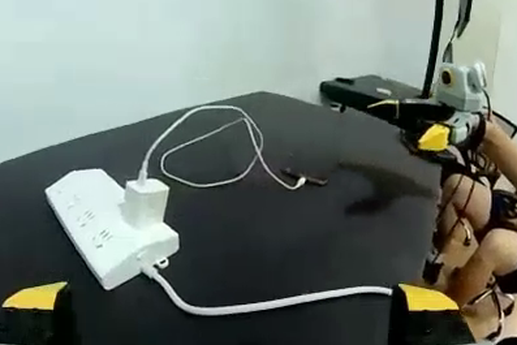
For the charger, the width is 0.046m.
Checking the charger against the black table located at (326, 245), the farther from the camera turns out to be the black table.
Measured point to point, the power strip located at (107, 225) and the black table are 0.265m apart.
